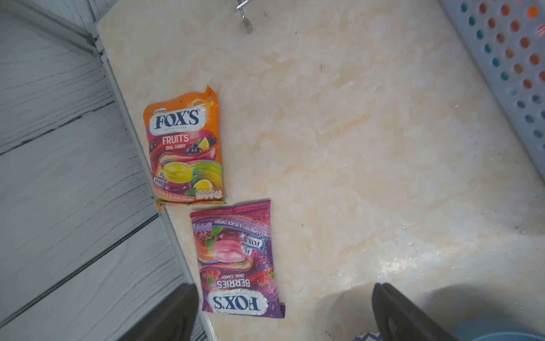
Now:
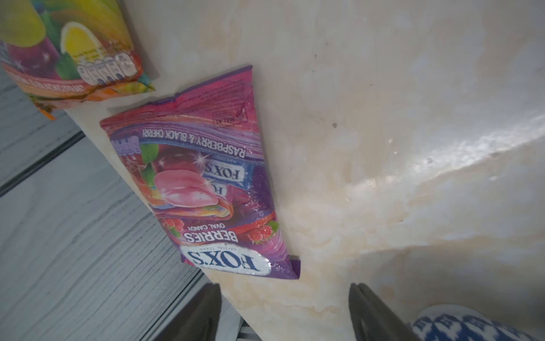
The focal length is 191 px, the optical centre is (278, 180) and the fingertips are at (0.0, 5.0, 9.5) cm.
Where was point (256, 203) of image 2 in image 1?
[265, 259]
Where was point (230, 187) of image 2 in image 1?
[253, 250]
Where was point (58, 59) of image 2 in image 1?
[189, 189]
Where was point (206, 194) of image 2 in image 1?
[239, 254]
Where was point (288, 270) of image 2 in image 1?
[278, 309]
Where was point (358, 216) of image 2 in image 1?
[316, 271]
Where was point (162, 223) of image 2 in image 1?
[204, 274]
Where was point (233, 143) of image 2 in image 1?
[259, 229]
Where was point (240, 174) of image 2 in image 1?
[259, 243]
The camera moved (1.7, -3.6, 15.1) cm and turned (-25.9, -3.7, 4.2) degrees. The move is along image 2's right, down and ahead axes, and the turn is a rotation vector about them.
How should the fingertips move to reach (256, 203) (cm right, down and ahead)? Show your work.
Same point in image 1: (265, 259)
Lens distortion: small, but non-square pixels can throw off triangulation
Depth by eye ≈ 12.9 cm
Right of the camera = (x − centre x) × depth ÷ focal length = (256 − 278) × 12.9 ÷ 191 = -1.5 cm
Down from the camera = (y − centre y) × depth ÷ focal length = (203 − 180) × 12.9 ÷ 191 = 1.6 cm
Offset = (right, down, depth) − fingertips = (-1.5, 1.6, 12.9) − (0.0, 5.0, 9.5) = (-1.5, -3.4, 3.4) cm
If I closed now, would that point be between the fingertips? no
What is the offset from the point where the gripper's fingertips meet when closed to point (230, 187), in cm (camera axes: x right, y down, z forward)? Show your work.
Same point in image 1: (253, 250)
Lens distortion: small
Corrected for the turn = (253, 250) rotated by (25.9, 3.7, -4.2) degrees = (268, 162)
Parallax in x = 268 − 230 = 38 px
Pixels from centre = 268 − 278 = -10 px
Depth = (focal length × move right − pixels from centre × move ahead) ÷ parallax = (191 × 1.7 − (-10) × 15.1) ÷ 38 = (324.7 − (-151)) ÷ 38 = 475.7 ÷ 38 = 12.5 cm
Right of the camera = (x − centre x) × depth ÷ focal length = (230 − 278) × 12.5 ÷ 191 = -3.1 cm
Down from the camera = (y − centre y) × depth ÷ focal length = (187 − 180) × 12.5 ÷ 191 = 0.5 cm
Offset = (right, down, depth) − fingertips = (-3.1, 0.5, 12.5) − (0.0, 5.0, 9.5) = (-3.1, -4.5, 3.0) cm
If I closed now, would that point be between the fingertips? no
